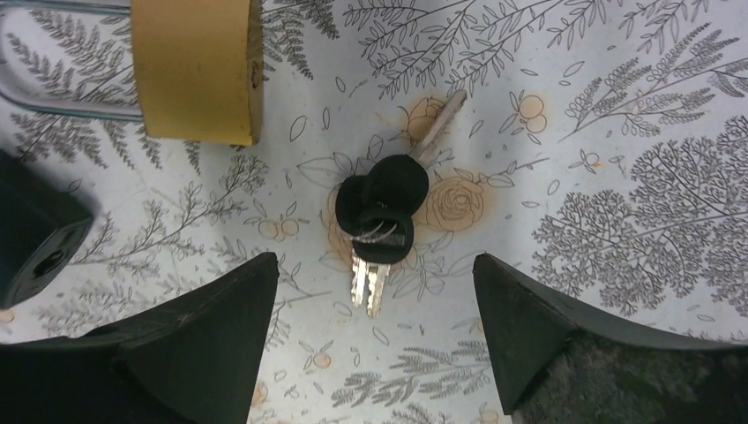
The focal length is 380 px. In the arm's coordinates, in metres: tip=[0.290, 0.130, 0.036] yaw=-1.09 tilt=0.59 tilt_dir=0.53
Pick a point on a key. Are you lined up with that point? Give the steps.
Key: at (375, 255)
Where the gripper would land: (377, 246)
Gap right in the picture ~ -0.001 m
Gap up in the picture ~ -0.005 m
Picture right, in the arm's axes = (cos(yaw), sin(yaw)) = (cos(-1.09), sin(-1.09)) = (0.462, -0.887)
Picture up, in the arm's axes = (-sin(yaw), cos(yaw)) = (0.887, 0.462)
Move = gap right * picture right + gap up * picture up = -0.001 * (0.462, -0.887) + (-0.005) * (0.887, 0.462) = (-0.005, -0.001) m
New position = tip + move = (0.290, 0.130) + (-0.005, -0.001) = (0.285, 0.129) m
Distance to move = sqrt((-0.005)**2 + (-0.001)**2) = 0.005 m
Lined up (within 0.02 m)? 0.005 < 0.02, so yes
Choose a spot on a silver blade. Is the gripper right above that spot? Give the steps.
Silver blade: at (422, 154)
Where the gripper would land: (377, 246)
Gap right in the picture ~ 0.019 m
Gap up in the picture ~ 0.039 m
Picture right, in the arm's axes = (cos(yaw), sin(yaw)) = (cos(-1.09), sin(-1.09)) = (0.462, -0.887)
Picture up, in the arm's axes = (-sin(yaw), cos(yaw)) = (0.887, 0.462)
Move = gap right * picture right + gap up * picture up = 0.019 * (0.462, -0.887) + 0.039 * (0.887, 0.462) = (0.043, 0.001) m
New position = tip + move = (0.290, 0.130) + (0.043, 0.001) = (0.333, 0.131) m
Distance to move = sqrt(0.043**2 + 0.001**2) = 0.043 m
Lined up (within 0.02 m)? 0.043 >= 0.02, so no
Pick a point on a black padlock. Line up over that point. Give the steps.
Black padlock: at (45, 218)
Where the gripper would land: (377, 246)
Gap right in the picture ~ -0.136 m
Gap up in the picture ~ 0.016 m
Picture right, in the arm's axes = (cos(yaw), sin(yaw)) = (cos(-1.09), sin(-1.09)) = (0.462, -0.887)
Picture up, in the arm's axes = (-sin(yaw), cos(yaw)) = (0.887, 0.462)
Move = gap right * picture right + gap up * picture up = -0.136 * (0.462, -0.887) + 0.016 * (0.887, 0.462) = (-0.049, 0.128) m
New position = tip + move = (0.290, 0.130) + (-0.049, 0.128) = (0.241, 0.258) m
Distance to move = sqrt((-0.049)**2 + 0.128**2) = 0.137 m
Lined up to begin with (within 0.02 m)? 0.137 >= 0.02, so no
